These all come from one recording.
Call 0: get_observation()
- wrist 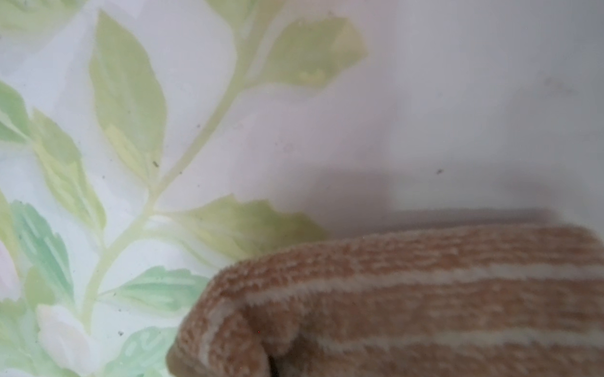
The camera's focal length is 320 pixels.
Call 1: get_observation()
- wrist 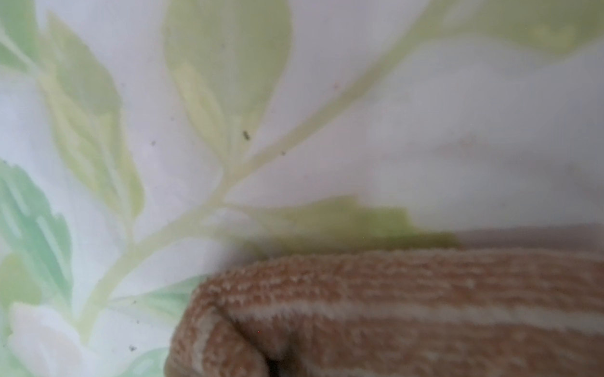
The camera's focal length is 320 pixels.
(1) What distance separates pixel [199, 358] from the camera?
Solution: 78 millimetres
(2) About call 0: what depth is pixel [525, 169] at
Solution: 97 millimetres
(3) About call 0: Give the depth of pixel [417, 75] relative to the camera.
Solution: 88 millimetres
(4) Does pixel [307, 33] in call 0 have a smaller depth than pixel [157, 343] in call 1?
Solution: Yes
